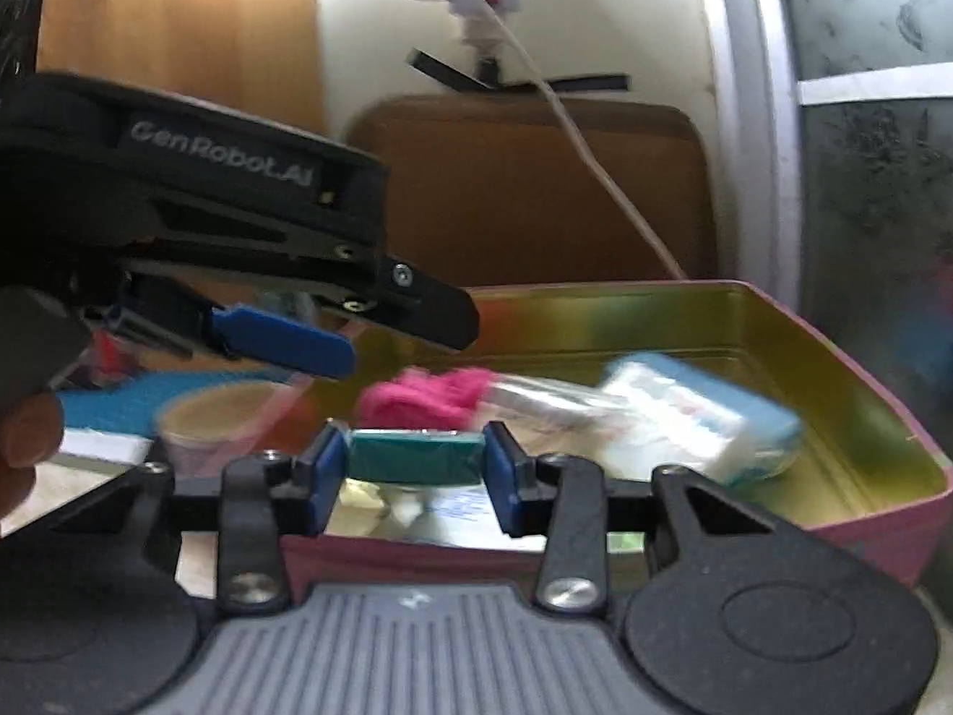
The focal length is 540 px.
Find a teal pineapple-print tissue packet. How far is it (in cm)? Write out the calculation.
Position in the image: (415, 457)
Endpoints: (413, 486), (414, 430)
Span in pixels = √((414 - 413)² + (486 - 430)²) = 56 px
Real span ≈ 1.4 cm
Depth = focal length × real span / span in pixels = 540 × 1.4 / 56 = 13.5 cm
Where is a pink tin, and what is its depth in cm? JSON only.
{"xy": [841, 420], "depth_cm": 22.0}
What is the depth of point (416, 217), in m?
0.519
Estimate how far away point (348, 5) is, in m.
0.497
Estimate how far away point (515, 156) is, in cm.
48.5
